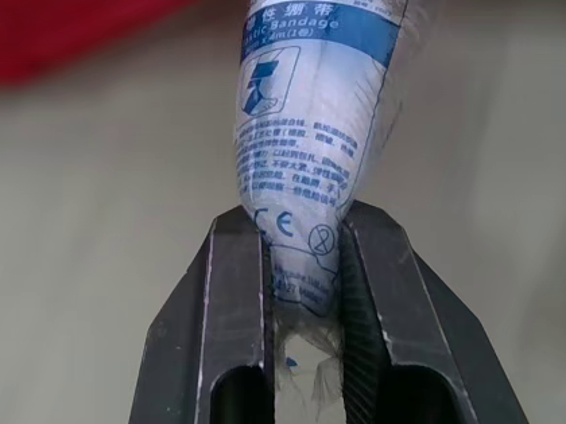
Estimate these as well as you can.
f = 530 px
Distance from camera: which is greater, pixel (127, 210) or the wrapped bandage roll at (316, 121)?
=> Pixel (127, 210)
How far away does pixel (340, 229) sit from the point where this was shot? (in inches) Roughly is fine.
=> Roughly 3 inches
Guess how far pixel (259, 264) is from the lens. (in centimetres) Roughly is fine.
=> Roughly 7 centimetres
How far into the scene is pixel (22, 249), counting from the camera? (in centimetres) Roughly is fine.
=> Roughly 16 centimetres
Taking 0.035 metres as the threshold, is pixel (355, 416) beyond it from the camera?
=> Yes
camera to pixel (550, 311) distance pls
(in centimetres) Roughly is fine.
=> Roughly 11 centimetres
